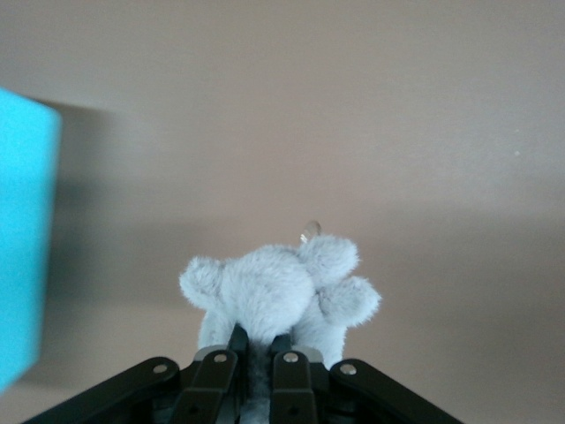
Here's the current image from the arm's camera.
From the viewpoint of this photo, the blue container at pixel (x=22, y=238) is 33.0 cm away.
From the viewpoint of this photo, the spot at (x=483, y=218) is 38.6 cm away.
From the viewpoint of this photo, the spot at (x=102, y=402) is 9.6 cm away.
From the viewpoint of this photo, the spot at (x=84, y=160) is 36.7 cm away.
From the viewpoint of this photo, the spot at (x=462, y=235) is 38.8 cm away.
